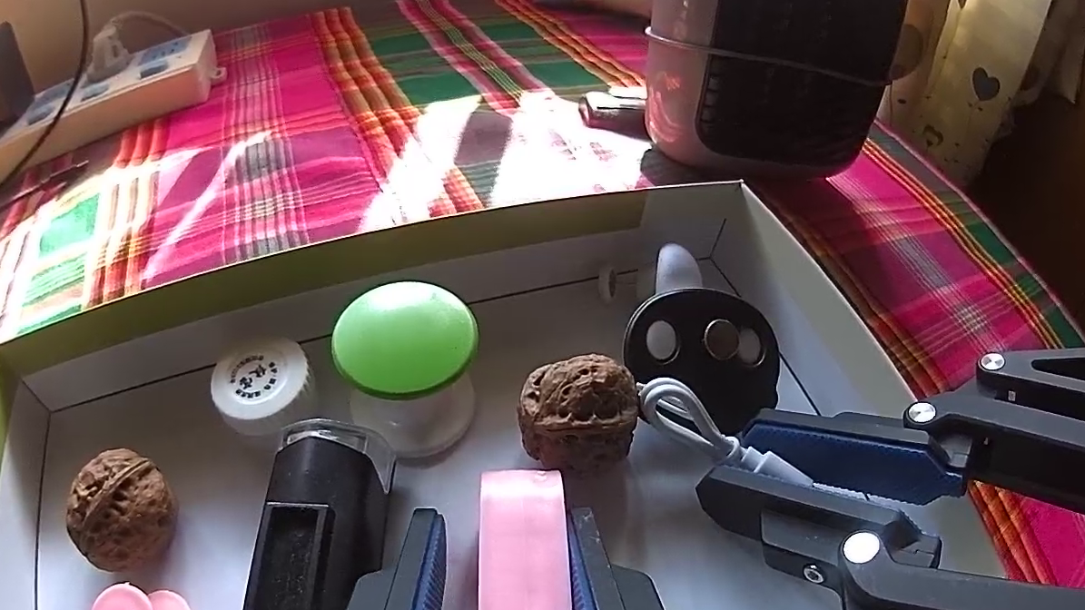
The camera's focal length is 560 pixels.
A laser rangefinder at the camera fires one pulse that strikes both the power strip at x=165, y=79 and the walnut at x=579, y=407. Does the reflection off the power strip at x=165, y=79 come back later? yes
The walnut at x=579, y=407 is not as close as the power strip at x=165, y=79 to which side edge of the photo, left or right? left
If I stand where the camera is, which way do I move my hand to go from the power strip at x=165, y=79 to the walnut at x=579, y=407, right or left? right
